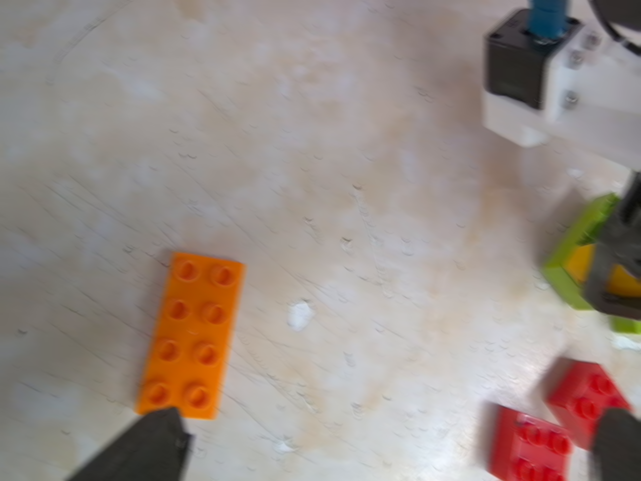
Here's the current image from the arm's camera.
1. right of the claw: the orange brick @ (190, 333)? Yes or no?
No.
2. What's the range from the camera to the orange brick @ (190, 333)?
19.5 centimeters.
